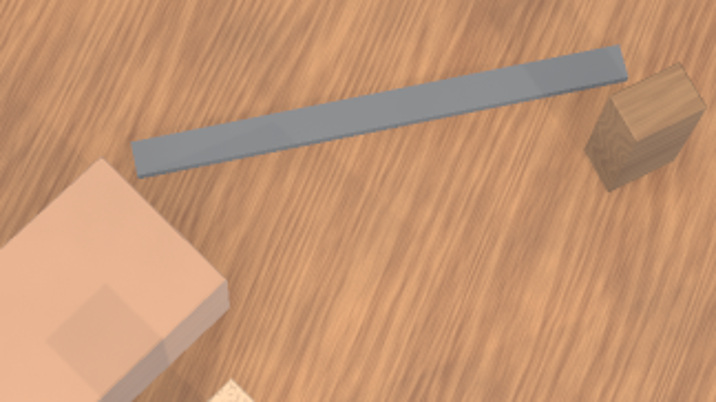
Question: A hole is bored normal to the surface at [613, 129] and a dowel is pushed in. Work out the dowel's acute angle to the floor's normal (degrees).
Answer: 90

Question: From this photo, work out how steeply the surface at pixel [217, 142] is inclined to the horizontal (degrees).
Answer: 0

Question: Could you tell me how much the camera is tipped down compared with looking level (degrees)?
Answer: 73

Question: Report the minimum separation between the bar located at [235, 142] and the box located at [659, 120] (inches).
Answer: 0.7

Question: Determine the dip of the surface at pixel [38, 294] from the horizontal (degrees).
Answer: 0

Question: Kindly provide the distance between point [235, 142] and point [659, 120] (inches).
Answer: 7.0

